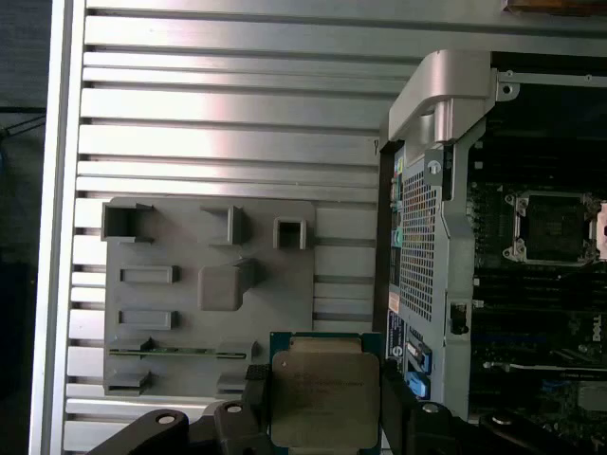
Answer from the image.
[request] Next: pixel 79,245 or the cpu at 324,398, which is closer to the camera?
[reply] The cpu at 324,398, by the look of it.
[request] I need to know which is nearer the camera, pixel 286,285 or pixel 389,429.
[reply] Closer: pixel 389,429
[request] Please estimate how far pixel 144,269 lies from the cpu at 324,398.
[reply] ~293 mm
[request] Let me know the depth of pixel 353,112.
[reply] Somewhere near 405 mm.
